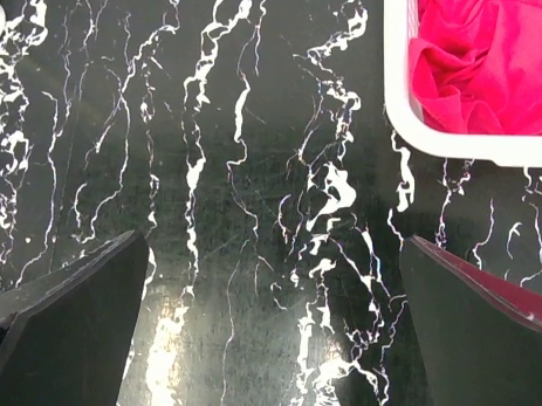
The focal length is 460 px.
Q: Suppose two grippers wait at opposite side edges of the image. Which one, right or left, has the shorter reach to the red cloth at (528,47)?
[A] right [B] left
A: A
Q: Should someone behind the camera, looking the same way, grab the red cloth at (528,47) with their left or right hand if they want to reach across their body?
[A] right [B] left
A: B
